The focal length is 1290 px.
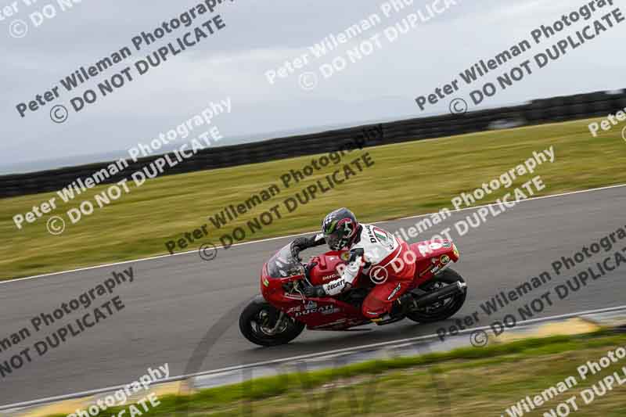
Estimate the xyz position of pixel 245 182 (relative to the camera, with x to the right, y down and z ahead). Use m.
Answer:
(-1.89, -0.72, 36.19)

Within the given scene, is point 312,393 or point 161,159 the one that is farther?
point 161,159

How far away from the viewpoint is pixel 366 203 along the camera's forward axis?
1120 inches

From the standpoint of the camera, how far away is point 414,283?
1473 cm

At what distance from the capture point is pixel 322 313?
1453 cm

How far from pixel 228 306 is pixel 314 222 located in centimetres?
880

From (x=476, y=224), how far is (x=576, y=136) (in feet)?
49.5

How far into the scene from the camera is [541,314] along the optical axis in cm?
1501

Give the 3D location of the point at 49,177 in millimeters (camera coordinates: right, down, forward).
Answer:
(-8181, -948, 40219)

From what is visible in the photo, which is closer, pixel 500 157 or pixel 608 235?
pixel 608 235

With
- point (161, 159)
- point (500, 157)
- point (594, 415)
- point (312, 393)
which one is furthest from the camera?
point (161, 159)

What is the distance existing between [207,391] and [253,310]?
279 centimetres

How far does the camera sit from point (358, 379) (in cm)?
1178

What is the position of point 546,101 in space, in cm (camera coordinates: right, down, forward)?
(792, -363, 4387)

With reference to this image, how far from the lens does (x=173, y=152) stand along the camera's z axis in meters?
42.1

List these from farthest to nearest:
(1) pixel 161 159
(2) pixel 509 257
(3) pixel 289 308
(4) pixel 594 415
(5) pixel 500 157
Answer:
(1) pixel 161 159 > (5) pixel 500 157 > (2) pixel 509 257 > (3) pixel 289 308 > (4) pixel 594 415

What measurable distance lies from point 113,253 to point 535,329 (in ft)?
44.5

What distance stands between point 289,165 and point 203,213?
9.44 meters

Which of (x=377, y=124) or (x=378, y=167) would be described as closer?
(x=378, y=167)

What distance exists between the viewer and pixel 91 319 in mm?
18312

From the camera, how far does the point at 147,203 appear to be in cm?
3441

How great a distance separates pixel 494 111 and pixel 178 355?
1194 inches

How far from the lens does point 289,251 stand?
1480 cm
